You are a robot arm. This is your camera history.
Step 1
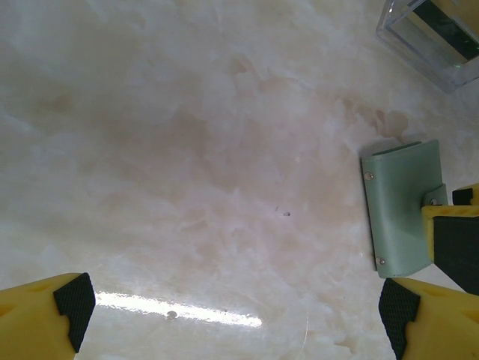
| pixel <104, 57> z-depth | 7 inches. |
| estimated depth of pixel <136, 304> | 7 inches. |
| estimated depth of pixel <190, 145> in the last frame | 7 inches. |
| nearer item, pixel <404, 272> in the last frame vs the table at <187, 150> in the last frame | The table at <187, 150> in the last frame. |
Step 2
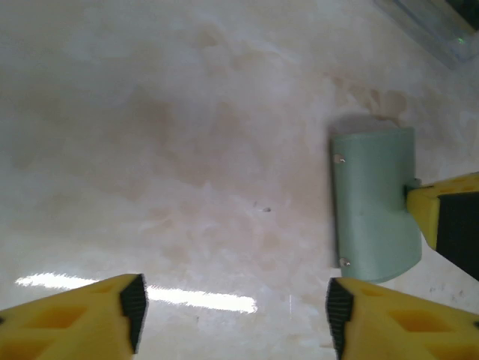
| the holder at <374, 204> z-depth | 8 inches. |
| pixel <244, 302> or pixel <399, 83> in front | Pixel <244, 302>. |
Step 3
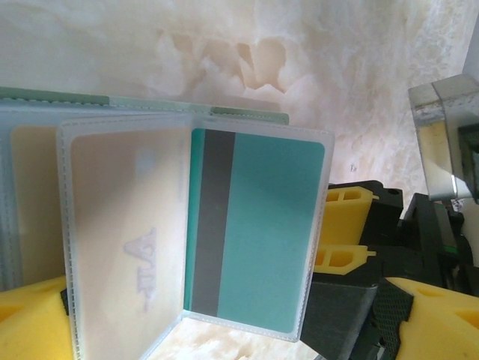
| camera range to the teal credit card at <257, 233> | 4 inches. |
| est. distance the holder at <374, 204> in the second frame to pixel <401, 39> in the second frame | 5 inches. |
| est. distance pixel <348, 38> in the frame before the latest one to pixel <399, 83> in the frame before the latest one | 2 inches. |
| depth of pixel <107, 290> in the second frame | 3 inches. |
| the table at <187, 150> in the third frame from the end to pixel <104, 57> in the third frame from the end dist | 3 inches. |
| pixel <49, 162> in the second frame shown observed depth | 6 inches. |
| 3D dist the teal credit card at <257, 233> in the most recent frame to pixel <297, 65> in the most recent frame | 5 inches. |
